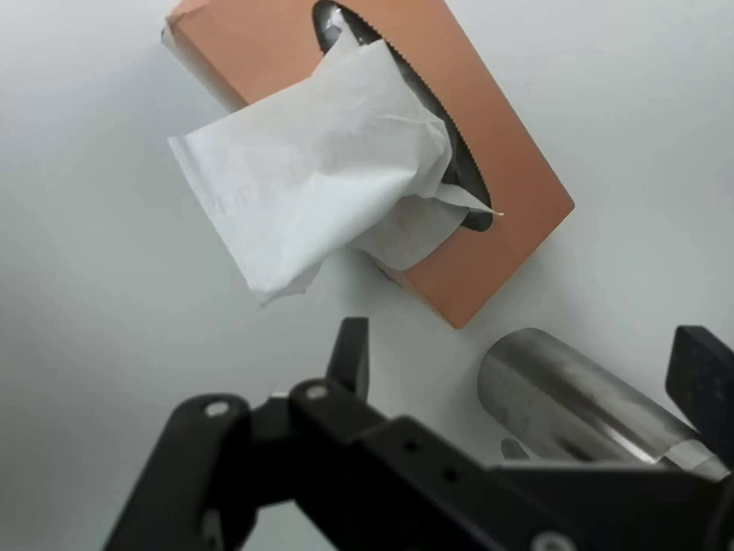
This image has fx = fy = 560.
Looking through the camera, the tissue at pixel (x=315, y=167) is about 23 centimetres away.
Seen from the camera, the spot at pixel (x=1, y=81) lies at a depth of 35 centimetres.
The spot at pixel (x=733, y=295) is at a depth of 63 centimetres.
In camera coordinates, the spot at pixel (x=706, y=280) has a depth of 61 centimetres.
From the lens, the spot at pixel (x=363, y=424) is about 10 centimetres away.
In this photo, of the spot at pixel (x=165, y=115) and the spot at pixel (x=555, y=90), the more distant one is the spot at pixel (x=555, y=90).
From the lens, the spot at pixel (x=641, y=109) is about 51 centimetres away.
